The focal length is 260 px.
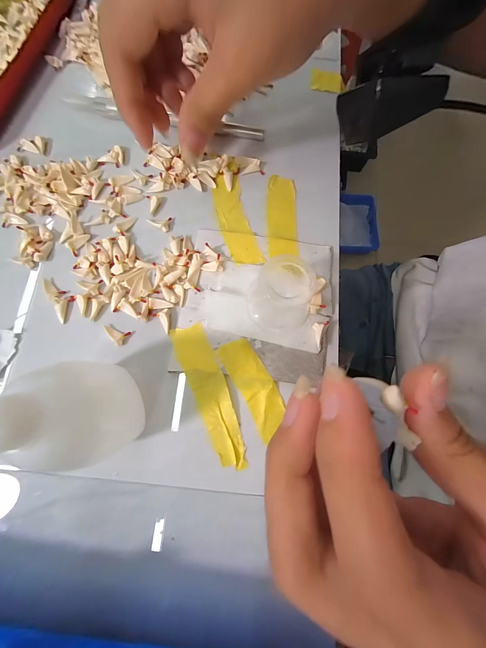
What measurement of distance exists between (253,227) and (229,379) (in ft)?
0.335

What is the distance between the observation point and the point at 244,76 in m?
0.119

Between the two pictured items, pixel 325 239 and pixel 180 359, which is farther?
pixel 325 239

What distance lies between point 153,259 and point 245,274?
0.062 m

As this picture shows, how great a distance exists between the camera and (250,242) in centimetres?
16.9

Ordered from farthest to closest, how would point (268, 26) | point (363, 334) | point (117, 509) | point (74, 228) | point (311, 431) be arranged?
point (363, 334)
point (74, 228)
point (117, 509)
point (268, 26)
point (311, 431)

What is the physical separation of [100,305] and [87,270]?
0.025 metres

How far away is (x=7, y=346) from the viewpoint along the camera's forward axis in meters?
0.151

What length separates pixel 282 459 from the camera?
0.244 feet

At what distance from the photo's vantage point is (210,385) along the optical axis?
0.147 meters

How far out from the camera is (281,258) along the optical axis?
16.5cm

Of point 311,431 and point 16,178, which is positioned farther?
point 16,178

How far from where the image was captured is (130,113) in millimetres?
135

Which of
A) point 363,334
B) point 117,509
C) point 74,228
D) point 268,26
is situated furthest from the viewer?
point 363,334

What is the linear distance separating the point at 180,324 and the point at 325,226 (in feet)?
0.387

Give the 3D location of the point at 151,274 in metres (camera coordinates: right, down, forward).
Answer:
(-0.059, -0.032, 0.165)

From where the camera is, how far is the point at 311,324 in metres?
0.154

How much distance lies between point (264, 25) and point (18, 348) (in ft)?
0.669

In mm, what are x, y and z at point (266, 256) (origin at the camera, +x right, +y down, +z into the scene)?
(15, -44, 167)

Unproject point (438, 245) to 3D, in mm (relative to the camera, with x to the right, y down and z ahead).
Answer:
(787, -317, 1028)

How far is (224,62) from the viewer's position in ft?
0.379

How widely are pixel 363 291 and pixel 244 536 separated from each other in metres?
0.319

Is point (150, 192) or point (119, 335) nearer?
point (119, 335)
